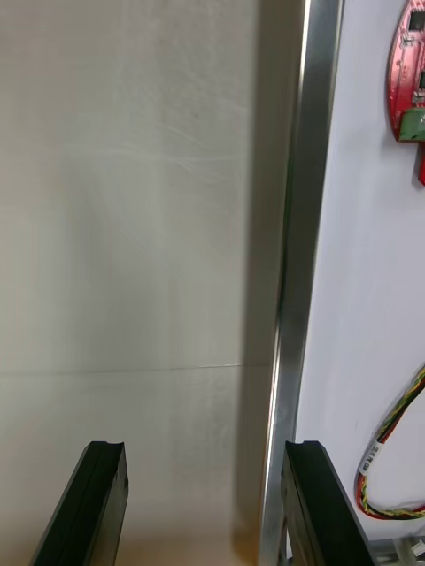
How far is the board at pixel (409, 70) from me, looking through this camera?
around 0.128 metres
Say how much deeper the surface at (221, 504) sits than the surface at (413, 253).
around 0.048 metres
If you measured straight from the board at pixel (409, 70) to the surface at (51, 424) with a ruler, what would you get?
around 0.218 metres
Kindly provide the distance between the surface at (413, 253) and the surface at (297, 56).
around 0.096 metres
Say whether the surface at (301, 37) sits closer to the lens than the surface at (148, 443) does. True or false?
true
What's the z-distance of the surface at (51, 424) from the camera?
around 0.173 metres
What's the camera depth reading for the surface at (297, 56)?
around 0.122 metres
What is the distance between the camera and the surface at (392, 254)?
around 0.155 metres
